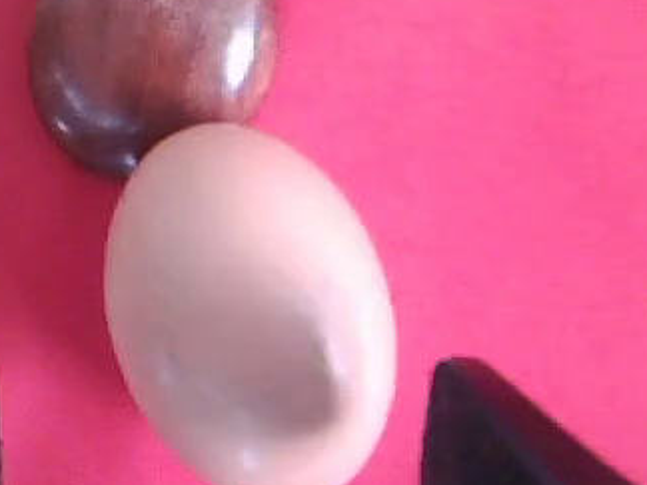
Euclidean distance to the egg from fingertips (metres) = 0.019
lateral and vertical gripper move to the spoon (metres; use signs: + is left and down) = (+0.009, -0.040)
remaining fingertip advance to the spoon (metres) = 0.052
